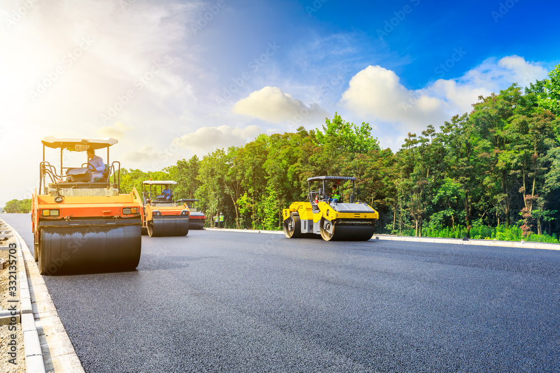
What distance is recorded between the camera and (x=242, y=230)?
28953 millimetres

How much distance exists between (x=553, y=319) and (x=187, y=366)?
3.66 metres

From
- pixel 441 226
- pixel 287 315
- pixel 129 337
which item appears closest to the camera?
pixel 129 337

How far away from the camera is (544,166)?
22516mm

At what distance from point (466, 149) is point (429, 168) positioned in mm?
2661

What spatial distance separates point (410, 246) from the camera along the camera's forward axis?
12.2 metres

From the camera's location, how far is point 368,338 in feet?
11.4

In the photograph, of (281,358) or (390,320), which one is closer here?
(281,358)

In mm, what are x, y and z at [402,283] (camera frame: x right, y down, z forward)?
(1864, 1469, 5996)

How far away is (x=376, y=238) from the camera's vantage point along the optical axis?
16594 millimetres

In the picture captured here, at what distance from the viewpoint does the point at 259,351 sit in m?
3.17

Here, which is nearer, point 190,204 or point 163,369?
point 163,369

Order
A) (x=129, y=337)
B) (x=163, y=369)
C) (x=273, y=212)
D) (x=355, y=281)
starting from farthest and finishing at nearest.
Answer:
(x=273, y=212), (x=355, y=281), (x=129, y=337), (x=163, y=369)

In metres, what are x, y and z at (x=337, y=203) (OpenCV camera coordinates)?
(2.05, 0.60, 14.13)

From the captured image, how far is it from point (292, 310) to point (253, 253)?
6.03m

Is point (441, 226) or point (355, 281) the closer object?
point (355, 281)

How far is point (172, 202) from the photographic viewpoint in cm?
1788

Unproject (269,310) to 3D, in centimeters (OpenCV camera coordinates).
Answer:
(-12, 139, 443)

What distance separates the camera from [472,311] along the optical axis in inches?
173

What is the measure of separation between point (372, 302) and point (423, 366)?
6.31ft

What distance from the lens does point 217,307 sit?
14.9 feet

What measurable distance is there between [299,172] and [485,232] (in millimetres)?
15965

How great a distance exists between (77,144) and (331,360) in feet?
23.8
